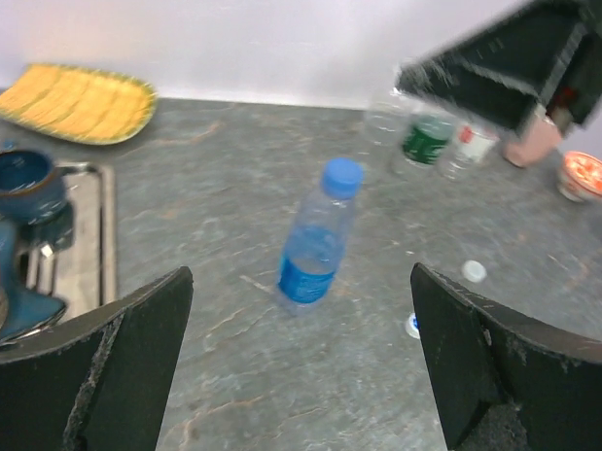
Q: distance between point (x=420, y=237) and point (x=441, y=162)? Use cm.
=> roughly 19.4cm
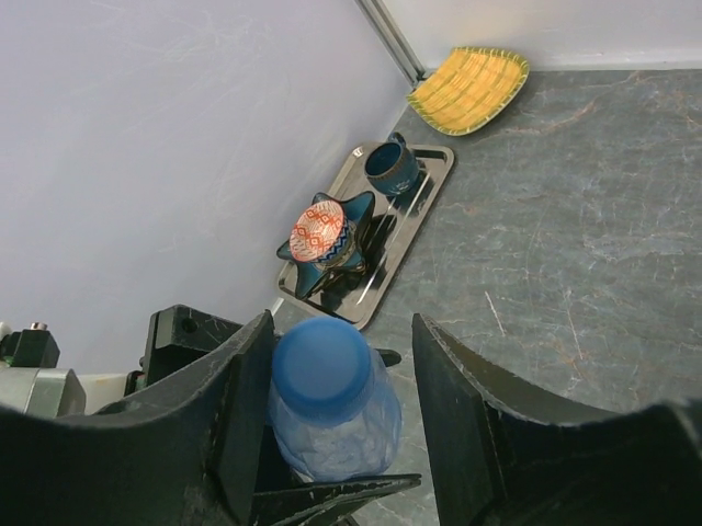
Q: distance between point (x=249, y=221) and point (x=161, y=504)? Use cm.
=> roughly 74.7cm
